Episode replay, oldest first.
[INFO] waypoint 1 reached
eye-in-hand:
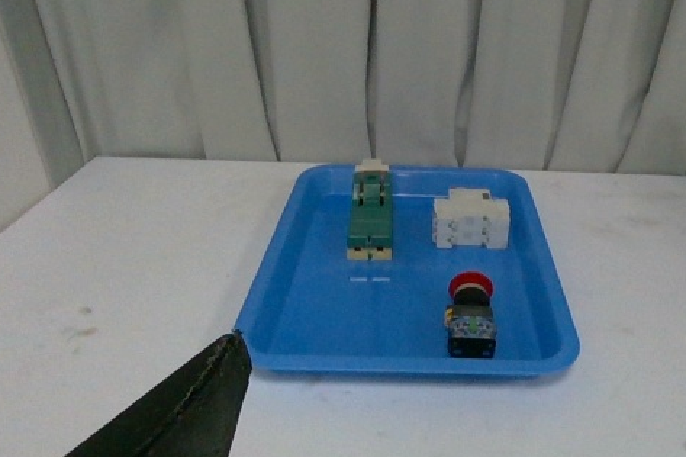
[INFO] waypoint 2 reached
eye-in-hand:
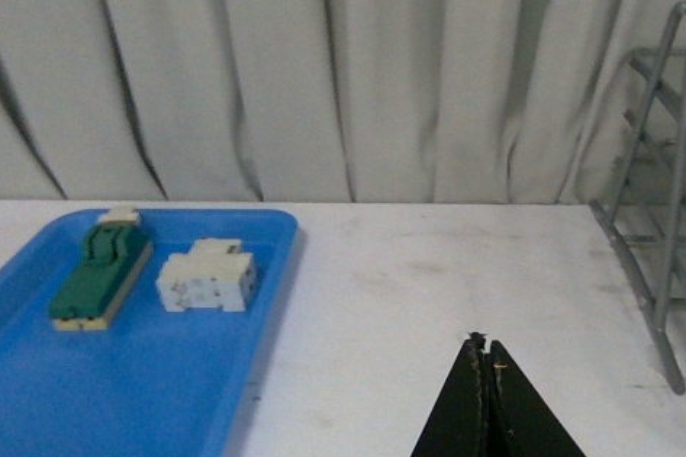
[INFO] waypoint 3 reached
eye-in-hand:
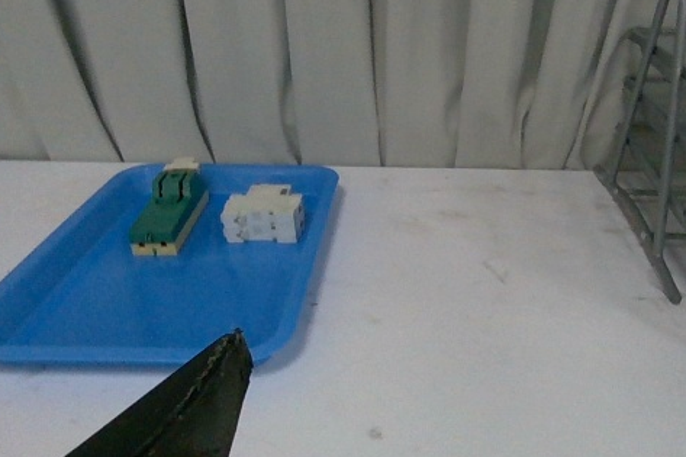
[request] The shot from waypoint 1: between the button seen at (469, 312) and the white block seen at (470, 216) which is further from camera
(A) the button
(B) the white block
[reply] (B)
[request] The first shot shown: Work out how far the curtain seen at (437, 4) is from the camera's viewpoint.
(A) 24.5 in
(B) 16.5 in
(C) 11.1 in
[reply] (A)
